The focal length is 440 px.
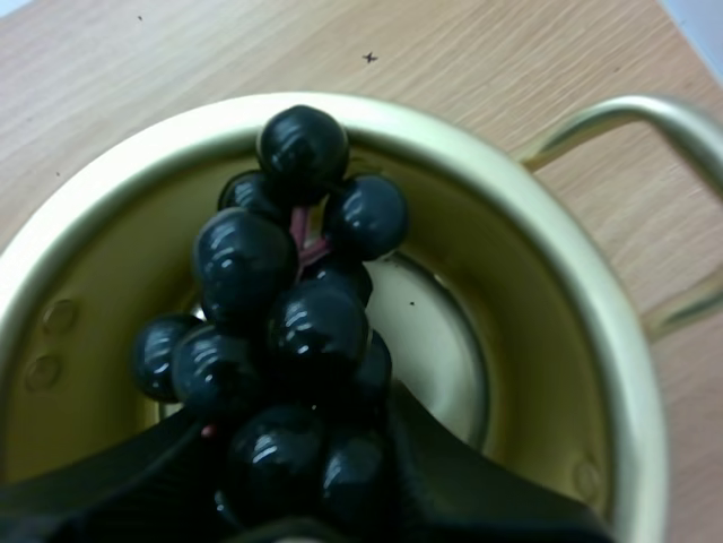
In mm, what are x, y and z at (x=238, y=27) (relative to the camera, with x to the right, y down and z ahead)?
(-53, -105, 184)

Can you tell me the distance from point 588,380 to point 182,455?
8.9cm

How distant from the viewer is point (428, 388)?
0.537 feet

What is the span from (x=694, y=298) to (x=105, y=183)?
0.664 feet

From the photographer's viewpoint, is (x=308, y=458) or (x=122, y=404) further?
(x=122, y=404)

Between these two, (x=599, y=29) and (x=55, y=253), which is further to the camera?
(x=599, y=29)

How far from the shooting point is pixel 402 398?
105mm

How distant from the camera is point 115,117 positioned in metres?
0.182

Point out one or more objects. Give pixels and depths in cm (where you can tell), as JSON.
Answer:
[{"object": "pot handle", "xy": [635, 108]}, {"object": "grapes", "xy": [288, 341], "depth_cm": 8.3}]

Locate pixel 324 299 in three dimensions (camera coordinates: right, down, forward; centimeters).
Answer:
(-0.8, 0.5, 8.5)

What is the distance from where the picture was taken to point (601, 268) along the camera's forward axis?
9.7 cm

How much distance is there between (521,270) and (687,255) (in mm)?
100

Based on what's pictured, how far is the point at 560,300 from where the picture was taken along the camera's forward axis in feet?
0.343

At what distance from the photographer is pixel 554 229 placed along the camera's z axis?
10.0 cm

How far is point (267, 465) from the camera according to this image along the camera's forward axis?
7.9cm

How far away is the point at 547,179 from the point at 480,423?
0.098 metres

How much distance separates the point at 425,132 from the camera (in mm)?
105
